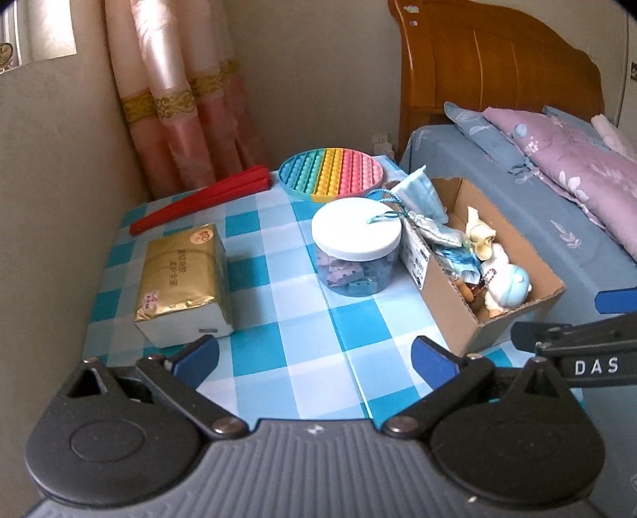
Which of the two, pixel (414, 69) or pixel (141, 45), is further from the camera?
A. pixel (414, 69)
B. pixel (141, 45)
A. pixel (414, 69)
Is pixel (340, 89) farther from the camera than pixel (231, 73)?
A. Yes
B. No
A. Yes
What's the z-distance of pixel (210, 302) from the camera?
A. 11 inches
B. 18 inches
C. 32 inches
A. 11 inches
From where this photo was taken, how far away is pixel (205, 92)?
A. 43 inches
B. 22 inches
B. 22 inches
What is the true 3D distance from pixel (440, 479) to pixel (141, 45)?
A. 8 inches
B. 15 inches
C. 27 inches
C. 27 inches
